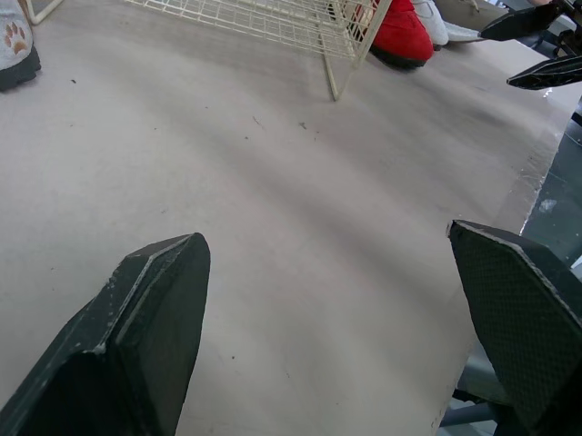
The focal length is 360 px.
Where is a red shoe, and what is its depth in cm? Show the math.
Location: (401, 44)
Opposite edges: (394, 64), (417, 17)
Apparent span = sqrt((417 - 394)**2 + (64 - 17)**2) = 52 px
Real span ~ 5.6 cm
Distance = focal length * real span / apparent span = 360 * 5.6 / 52 = 38.8 cm
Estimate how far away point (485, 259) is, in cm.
8.1
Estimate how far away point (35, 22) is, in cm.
22.6
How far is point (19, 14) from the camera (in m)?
0.192
